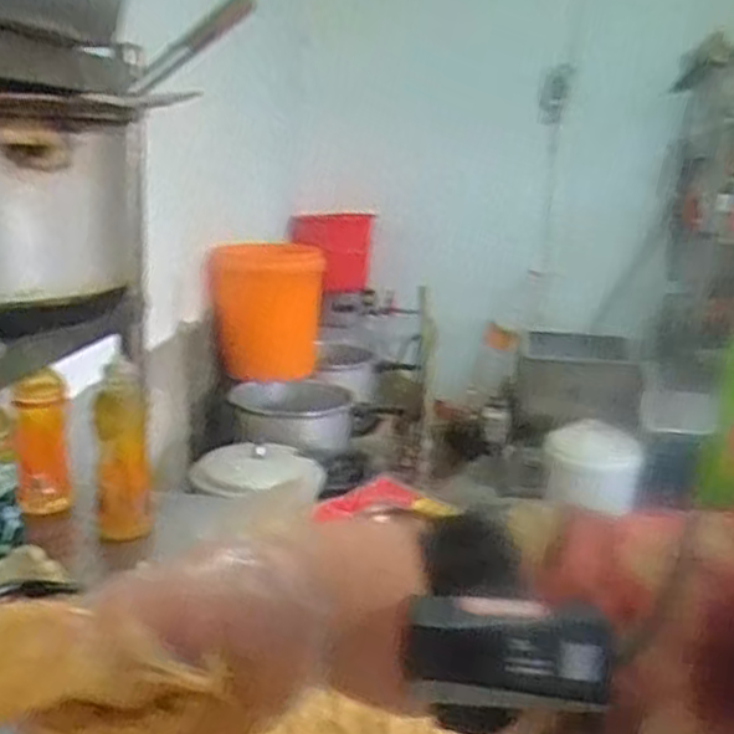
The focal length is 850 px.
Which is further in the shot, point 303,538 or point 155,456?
point 155,456

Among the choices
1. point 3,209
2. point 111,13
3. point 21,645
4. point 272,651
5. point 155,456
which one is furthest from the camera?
point 155,456

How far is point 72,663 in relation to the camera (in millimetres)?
248

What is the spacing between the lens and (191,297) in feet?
7.20

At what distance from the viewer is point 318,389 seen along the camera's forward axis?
2.37 m

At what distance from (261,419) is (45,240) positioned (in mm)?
1443

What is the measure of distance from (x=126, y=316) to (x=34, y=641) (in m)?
0.86

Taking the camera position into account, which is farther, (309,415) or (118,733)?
(309,415)

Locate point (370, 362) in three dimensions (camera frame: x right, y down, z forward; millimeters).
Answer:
(12, -16, 2766)

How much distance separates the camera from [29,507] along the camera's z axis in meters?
1.13

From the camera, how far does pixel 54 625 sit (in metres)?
0.25

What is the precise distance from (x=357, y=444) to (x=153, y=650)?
2380 millimetres

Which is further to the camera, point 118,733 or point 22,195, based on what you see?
point 22,195

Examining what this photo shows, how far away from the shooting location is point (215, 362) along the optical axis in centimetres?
228.1

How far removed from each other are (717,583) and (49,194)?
0.68 metres

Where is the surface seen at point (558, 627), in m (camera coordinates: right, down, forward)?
(0.063, 0.086, 0.279)

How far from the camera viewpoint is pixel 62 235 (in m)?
0.82

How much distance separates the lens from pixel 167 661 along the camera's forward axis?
265mm

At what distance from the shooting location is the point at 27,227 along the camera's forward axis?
78.6cm

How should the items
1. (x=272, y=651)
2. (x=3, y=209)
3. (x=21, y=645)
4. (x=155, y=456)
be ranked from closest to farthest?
(x=21, y=645) → (x=272, y=651) → (x=3, y=209) → (x=155, y=456)

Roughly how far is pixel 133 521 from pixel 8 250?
1.348 feet

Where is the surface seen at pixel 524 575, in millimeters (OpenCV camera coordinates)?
(59, 78, 316)

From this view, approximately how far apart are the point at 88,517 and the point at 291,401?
130.2 cm
